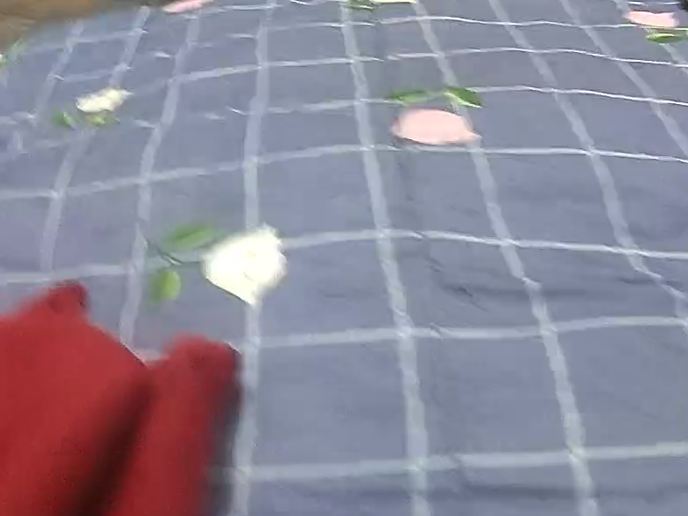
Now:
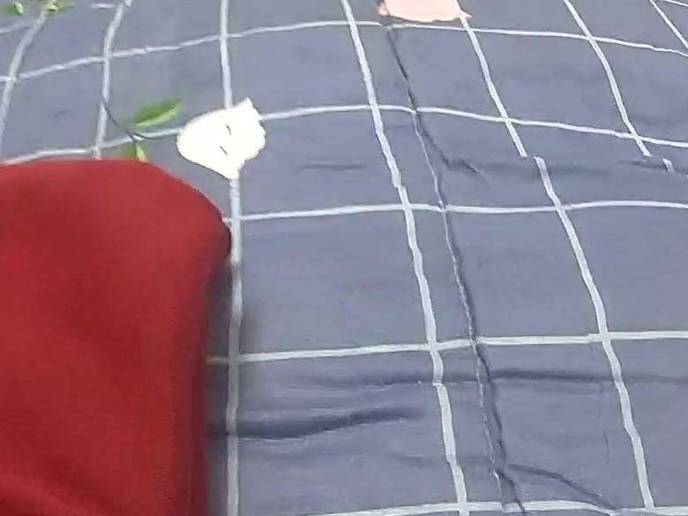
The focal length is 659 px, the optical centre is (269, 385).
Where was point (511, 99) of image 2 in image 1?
[512, 220]
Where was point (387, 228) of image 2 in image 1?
[385, 354]
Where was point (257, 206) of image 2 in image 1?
[272, 331]
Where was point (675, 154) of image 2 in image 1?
[667, 266]
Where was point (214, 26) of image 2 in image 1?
[243, 148]
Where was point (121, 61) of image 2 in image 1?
[157, 183]
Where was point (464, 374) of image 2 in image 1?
[444, 489]
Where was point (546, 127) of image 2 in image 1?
[543, 247]
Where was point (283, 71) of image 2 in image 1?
[303, 196]
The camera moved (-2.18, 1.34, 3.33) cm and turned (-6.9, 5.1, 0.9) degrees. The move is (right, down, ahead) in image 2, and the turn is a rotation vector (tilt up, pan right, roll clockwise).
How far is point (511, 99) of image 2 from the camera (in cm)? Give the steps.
Match in image 1: (512, 220)
Lens distortion: too large to triangulate
Depth ≈ 28.3 cm
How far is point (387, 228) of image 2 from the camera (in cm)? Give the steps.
Match in image 1: (385, 354)
Lens distortion: small
With the camera's turn undone = (385, 354) rotated by (6.9, -5.1, -0.9) degrees = (325, 273)
Shift in x = 325 − 387 = -62 px
Pixels from centre = 325 − 269 = 56 px
Depth = (focal length × move right − pixels from centre × move ahead) ÷ shift = (659 × (-2.18) − 56 × 3.33) ÷ (-62) = (-1436.62 − 186.48) ÷ (-62) = -1623.1 ÷ (-62) = 26.2 cm
